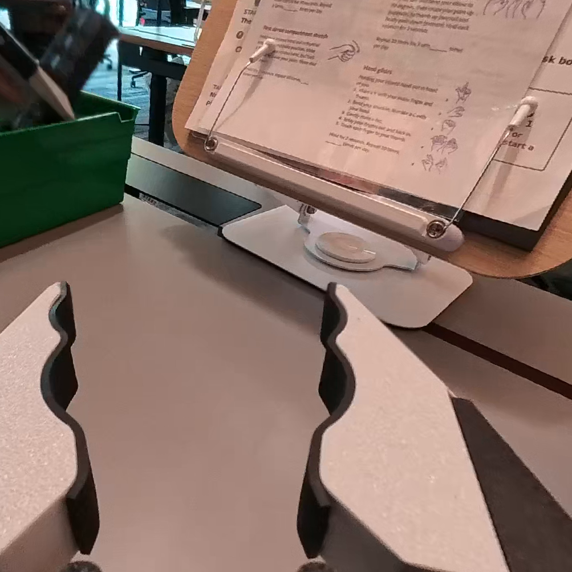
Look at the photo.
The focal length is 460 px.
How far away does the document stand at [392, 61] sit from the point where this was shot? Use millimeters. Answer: 360 millimeters.
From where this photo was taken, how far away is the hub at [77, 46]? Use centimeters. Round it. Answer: That's 41 centimeters.
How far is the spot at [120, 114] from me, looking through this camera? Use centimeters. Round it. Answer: Roughly 44 centimeters from the viewpoint.
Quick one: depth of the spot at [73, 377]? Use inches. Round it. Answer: 4 inches from the camera.
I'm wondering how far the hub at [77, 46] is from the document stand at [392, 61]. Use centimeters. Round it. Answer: approx 27 centimeters
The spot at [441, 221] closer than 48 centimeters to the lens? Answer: yes
